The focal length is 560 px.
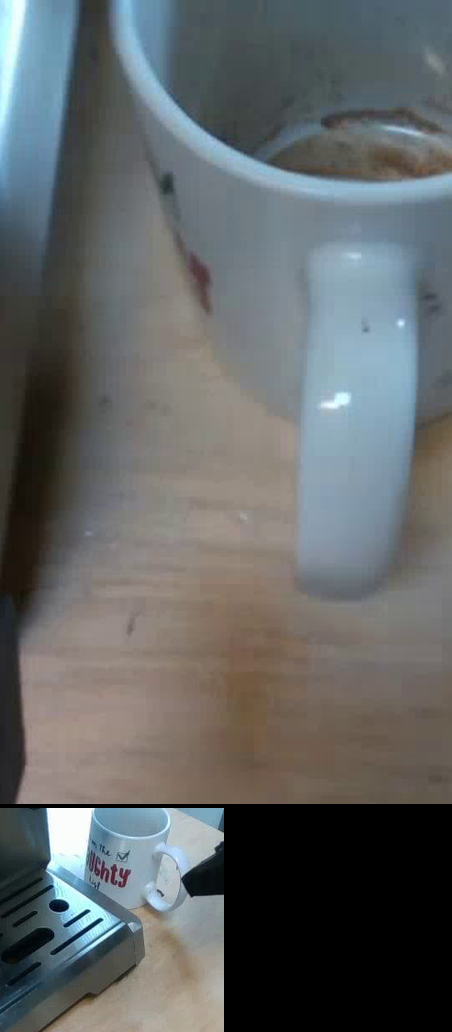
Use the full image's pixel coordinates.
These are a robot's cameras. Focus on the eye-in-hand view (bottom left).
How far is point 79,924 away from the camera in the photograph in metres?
0.493

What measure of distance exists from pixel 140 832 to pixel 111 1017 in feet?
0.731

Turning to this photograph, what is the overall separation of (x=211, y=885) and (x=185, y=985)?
102 millimetres

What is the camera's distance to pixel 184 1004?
51.6 cm

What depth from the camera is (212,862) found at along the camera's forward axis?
48.6 cm

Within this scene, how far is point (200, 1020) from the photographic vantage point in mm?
505

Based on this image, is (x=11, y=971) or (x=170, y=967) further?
(x=170, y=967)

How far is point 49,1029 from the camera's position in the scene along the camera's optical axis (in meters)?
0.474

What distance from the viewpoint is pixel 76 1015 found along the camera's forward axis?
48.9cm

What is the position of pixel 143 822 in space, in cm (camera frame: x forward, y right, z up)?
(61.0, 3.4, 10.6)

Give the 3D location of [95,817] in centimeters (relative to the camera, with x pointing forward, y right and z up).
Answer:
(57.7, -1.7, 10.6)

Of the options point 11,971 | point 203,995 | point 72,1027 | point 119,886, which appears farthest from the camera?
point 119,886

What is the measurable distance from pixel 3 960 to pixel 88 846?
181 millimetres

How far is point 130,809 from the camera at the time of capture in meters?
0.606

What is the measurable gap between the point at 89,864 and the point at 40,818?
0.089 meters

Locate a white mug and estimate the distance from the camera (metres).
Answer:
(128, 850), 0.548 metres

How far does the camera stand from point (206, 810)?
142.3cm
